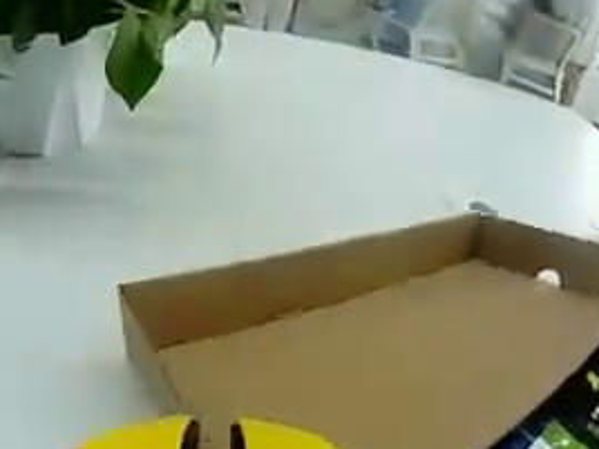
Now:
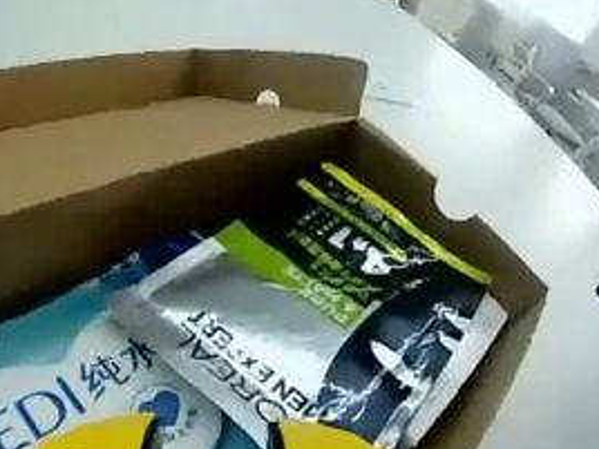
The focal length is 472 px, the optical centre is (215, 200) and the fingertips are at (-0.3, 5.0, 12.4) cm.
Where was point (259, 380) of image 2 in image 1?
out of view
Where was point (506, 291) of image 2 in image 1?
out of view
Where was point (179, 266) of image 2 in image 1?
out of view
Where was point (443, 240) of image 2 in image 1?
out of view
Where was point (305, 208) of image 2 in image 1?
[595, 401]
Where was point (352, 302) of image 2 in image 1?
out of view
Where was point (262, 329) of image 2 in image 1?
out of view
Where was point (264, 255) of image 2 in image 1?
out of view
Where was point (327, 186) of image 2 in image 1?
out of view
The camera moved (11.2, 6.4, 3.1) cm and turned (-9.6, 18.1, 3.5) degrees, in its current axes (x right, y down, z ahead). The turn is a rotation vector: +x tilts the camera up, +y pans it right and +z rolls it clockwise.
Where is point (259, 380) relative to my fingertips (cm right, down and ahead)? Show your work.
Match in image 1: out of view, so can't triangulate
Estimated depth ≈ 15.9 cm
Right of the camera ≈ 1.6 cm
Down from the camera ≈ 6.4 cm
From the fingertips = (right, down, depth) - fingertips = (1.6, 6.4, 15.9) - (-0.3, 5.0, 12.4) = (1.9, 1.4, 3.5) cm
Between the fingers? no
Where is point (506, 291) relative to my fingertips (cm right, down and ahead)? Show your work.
Match in image 1: out of view, so can't triangulate
Estimated depth ≈ 21.9 cm
Right of the camera ≈ 15.9 cm
Down from the camera ≈ 5.0 cm
From the fingertips = (right, down, depth) - fingertips = (15.9, 5.0, 21.9) - (-0.3, 5.0, 12.4) = (16.2, 0.0, 9.5) cm
Between the fingers? no
